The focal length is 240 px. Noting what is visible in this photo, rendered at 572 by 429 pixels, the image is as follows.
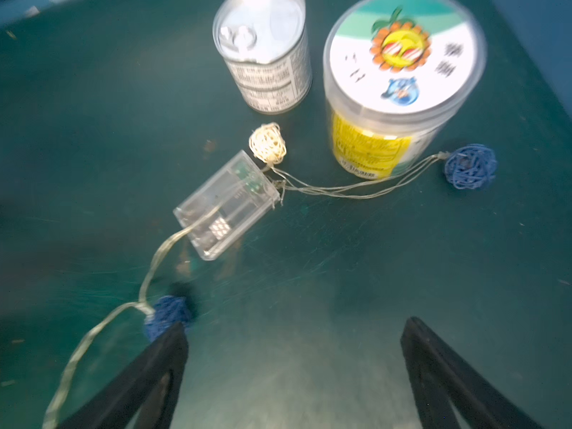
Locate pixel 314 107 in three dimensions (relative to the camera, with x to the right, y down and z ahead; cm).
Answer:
(2.8, -9.7, 22.9)

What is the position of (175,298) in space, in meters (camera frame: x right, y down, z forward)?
(-0.089, 0.063, 0.198)

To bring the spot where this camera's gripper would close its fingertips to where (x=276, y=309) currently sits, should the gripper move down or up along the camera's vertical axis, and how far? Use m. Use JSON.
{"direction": "down", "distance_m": 0.023}

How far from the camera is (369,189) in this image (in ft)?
0.668

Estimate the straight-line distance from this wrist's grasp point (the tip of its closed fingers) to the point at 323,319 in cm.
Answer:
10.0

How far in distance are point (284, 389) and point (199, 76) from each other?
0.288 meters

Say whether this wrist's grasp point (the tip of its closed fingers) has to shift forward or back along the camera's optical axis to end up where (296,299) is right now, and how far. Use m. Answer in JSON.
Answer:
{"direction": "forward", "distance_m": 0.099}

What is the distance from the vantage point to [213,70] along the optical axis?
0.845ft

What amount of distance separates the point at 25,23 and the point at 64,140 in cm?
21.3

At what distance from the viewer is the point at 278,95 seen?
0.212 metres

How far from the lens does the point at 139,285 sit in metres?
0.215

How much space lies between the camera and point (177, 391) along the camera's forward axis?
8.9 cm

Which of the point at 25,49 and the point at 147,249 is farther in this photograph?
the point at 25,49

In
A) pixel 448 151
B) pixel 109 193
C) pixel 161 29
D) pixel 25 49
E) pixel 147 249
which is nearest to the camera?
pixel 448 151

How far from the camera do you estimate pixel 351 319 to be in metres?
0.186

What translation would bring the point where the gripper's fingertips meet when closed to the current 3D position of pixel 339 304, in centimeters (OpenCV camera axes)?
(3.6, 1.8, 9.3)

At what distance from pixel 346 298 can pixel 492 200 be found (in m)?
0.137

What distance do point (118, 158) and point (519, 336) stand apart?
372 millimetres

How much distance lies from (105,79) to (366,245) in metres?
0.338

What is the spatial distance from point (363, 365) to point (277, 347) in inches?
2.53

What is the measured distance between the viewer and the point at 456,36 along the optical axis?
0.403 feet

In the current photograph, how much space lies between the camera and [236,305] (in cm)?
20.1

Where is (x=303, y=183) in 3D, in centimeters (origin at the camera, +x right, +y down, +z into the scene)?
(1.6, -2.6, 21.4)

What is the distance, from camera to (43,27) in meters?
0.319

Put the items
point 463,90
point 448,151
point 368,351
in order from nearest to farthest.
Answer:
point 463,90
point 368,351
point 448,151

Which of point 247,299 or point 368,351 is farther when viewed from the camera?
point 247,299

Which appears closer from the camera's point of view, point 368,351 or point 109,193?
point 368,351
